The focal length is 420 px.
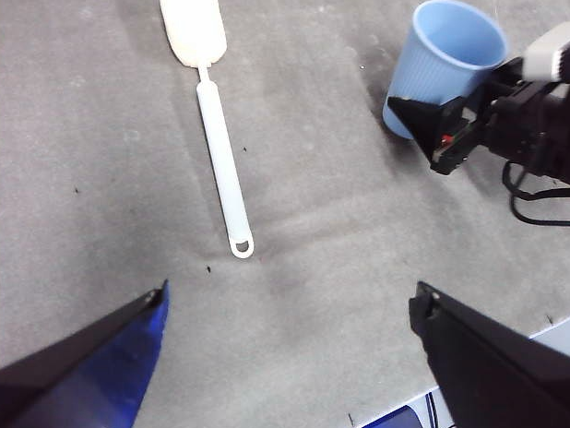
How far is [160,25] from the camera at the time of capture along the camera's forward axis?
17.19 inches

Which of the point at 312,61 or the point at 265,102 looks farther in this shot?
the point at 312,61

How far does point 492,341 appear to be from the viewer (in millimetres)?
92

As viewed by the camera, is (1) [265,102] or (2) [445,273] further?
(1) [265,102]

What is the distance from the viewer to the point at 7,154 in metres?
0.344

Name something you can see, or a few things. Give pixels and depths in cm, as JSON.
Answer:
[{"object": "brush", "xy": [220, 156], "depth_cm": 36.5}, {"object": "cup", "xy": [443, 60], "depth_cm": 33.8}]

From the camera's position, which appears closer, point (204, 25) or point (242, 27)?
point (204, 25)

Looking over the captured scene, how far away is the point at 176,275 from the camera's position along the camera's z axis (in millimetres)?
332

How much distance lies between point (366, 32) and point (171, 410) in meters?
0.450

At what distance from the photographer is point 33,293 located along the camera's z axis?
11.97 inches

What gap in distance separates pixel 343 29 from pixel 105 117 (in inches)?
11.49

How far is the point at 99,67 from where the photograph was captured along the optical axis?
39.8 cm

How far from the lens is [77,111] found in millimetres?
374

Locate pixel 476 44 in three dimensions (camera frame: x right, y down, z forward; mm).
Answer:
(175, -155, 382)

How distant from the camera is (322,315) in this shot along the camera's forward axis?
1.133 feet

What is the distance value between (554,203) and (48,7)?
1.840ft

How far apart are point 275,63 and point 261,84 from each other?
36 millimetres

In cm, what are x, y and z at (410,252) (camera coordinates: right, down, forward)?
(11.7, 3.6, 38.9)
